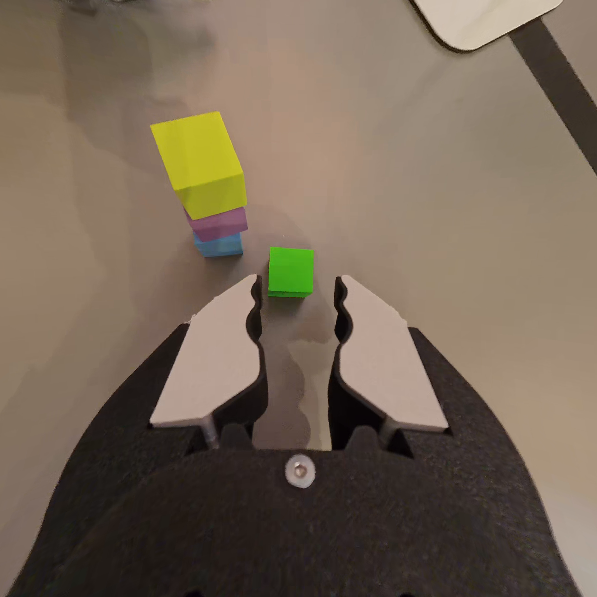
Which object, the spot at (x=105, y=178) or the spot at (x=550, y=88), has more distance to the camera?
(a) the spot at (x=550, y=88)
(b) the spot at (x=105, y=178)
a
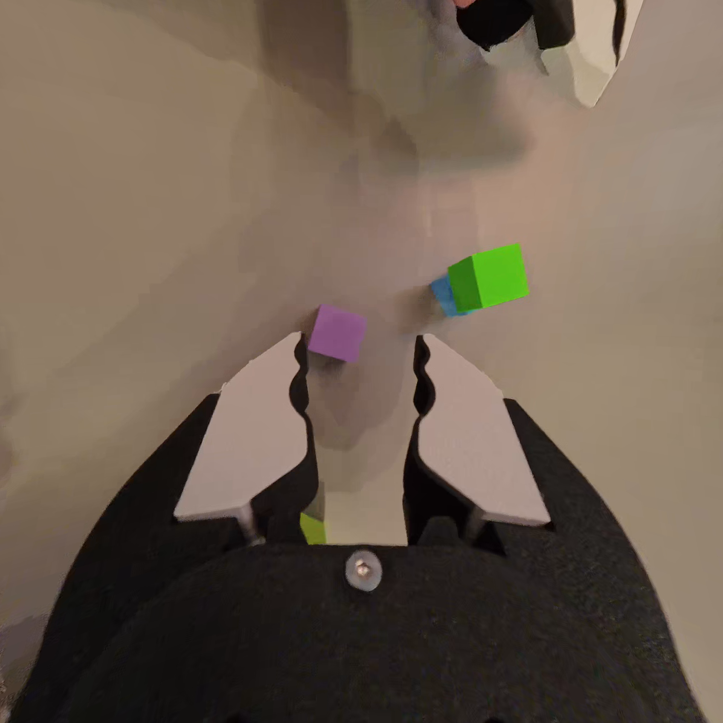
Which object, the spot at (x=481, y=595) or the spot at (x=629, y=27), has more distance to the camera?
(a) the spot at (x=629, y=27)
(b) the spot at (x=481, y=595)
a
